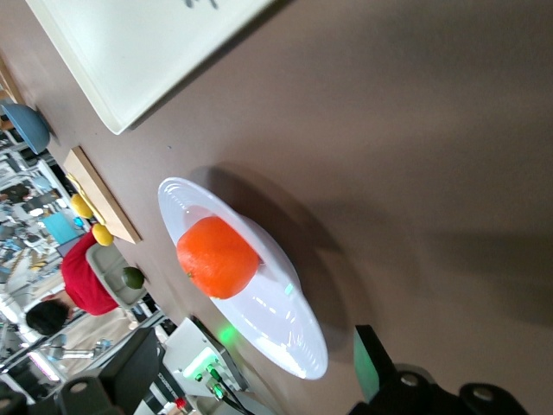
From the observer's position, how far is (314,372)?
29.2 centimetres

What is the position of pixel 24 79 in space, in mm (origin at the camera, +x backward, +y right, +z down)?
(-725, -555, -284)

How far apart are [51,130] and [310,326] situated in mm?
892

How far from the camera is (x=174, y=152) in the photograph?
0.330 meters

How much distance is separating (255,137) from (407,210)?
4.21 inches

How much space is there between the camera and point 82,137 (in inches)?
24.13

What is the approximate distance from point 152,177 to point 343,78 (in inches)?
13.38

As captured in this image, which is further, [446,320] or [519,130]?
[446,320]

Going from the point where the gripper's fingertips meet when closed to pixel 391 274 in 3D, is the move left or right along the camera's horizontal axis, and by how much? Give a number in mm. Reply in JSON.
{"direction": "right", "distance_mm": 76}

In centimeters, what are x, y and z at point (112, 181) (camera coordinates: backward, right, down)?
(-63.8, -31.8, -5.1)

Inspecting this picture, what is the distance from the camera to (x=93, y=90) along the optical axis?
37.9 centimetres

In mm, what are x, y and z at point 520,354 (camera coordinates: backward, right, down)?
(-157, 115, 69)

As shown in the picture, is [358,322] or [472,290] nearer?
[472,290]

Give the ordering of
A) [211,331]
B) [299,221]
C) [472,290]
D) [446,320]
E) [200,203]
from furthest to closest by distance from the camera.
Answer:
[211,331], [200,203], [299,221], [446,320], [472,290]

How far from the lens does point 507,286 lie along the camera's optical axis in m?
0.142

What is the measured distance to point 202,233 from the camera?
269 millimetres

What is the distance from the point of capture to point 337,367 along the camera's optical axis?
1.085ft

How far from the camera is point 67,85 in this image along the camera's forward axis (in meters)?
0.488

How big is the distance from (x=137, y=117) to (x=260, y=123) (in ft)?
0.552

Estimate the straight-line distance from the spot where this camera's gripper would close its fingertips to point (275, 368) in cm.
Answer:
39.7

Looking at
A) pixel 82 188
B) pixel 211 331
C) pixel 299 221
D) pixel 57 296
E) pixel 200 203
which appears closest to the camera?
pixel 299 221

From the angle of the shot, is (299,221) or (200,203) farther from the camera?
(200,203)

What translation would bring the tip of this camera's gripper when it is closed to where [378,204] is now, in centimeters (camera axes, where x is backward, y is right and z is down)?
(-0.7, 6.2, -6.2)

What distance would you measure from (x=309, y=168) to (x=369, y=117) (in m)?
0.055

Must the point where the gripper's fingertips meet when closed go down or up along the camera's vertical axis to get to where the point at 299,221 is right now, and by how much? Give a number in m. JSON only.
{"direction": "up", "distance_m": 0.051}

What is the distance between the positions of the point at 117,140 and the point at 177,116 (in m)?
0.216

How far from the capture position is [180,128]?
0.953ft
